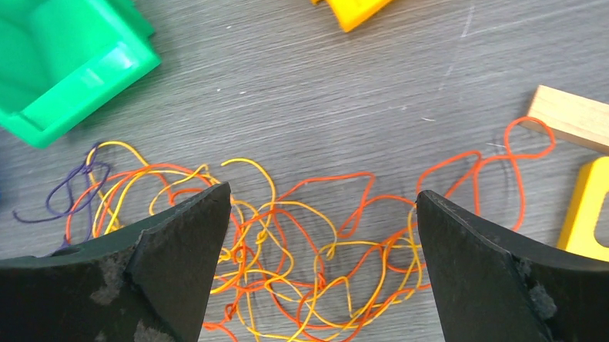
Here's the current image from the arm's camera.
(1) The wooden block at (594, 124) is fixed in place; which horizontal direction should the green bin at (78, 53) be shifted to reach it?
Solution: Right
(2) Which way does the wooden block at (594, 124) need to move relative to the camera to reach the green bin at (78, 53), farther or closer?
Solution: Farther
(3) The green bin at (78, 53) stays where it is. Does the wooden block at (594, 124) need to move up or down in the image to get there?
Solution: Up
